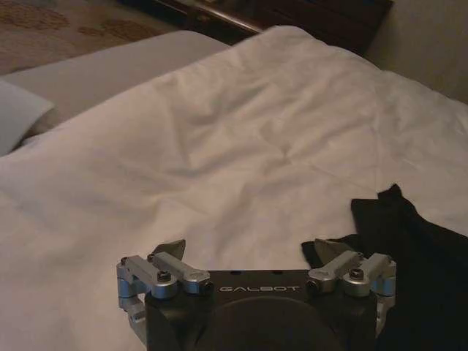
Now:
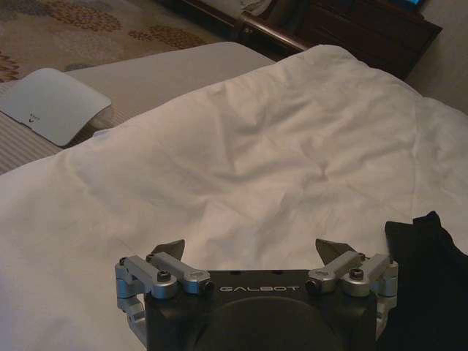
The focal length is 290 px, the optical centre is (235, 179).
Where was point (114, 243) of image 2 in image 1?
[49, 263]
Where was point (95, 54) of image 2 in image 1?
[42, 55]
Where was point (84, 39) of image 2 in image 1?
[28, 40]
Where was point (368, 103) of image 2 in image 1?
[327, 81]
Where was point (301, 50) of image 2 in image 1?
[257, 33]
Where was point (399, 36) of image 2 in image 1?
[355, 12]
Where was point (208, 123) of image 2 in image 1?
[156, 117]
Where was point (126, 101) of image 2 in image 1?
[75, 102]
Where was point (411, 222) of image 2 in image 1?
[376, 197]
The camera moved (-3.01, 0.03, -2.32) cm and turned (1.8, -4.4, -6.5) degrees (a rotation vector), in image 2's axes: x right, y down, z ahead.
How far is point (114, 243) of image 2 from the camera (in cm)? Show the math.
Match in image 1: (49, 263)
Lens distortion: small
Without the rotation = (49, 263) rotated by (-1.8, 4.4, 6.5) degrees = (69, 249)
Disparity in x = 69 − 114 = -45 px
Pixels from centre = 69 − 235 = -166 px
Depth = (focal length × move right − pixels from centre × move ahead) ÷ disparity = (290 × (-3.01) − (-166) × (-2.32)) ÷ (-45) = (-872.9 − 385.12) ÷ (-45) = -1258.02 ÷ (-45) = 28.0 cm
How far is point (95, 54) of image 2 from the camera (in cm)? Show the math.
Match in image 1: (42, 55)
Lens distortion: small
Without the rotation = (42, 55) rotated by (-1.8, 4.4, 6.5) degrees = (88, 52)
Disparity in x = 88 − 95 = -7 px, too small to triangulate
Depth ≈ 186.4 cm
